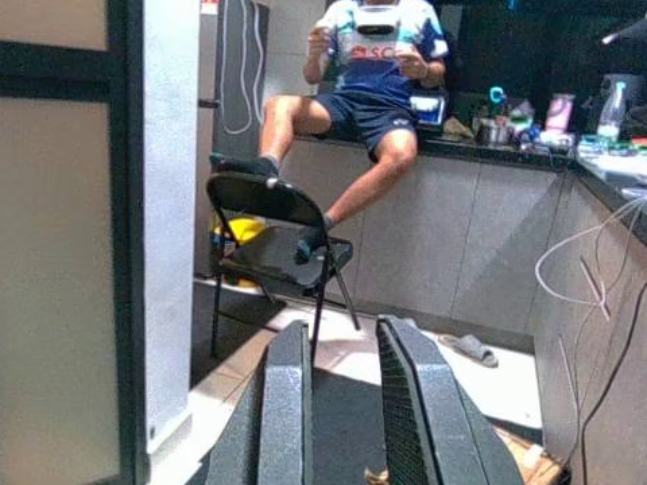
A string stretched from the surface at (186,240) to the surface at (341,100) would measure ninety-four centimetres.
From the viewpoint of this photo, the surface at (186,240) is one hundred twenty-four centimetres away.
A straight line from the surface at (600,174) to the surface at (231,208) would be one hundred centimetres long.
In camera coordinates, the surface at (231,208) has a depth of one hundred sixty-two centimetres.
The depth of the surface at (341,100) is one hundred ninety-five centimetres.
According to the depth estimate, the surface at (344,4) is one hundred ninety-four centimetres from the camera.
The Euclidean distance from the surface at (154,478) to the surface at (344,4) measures one hundred sixty-two centimetres.
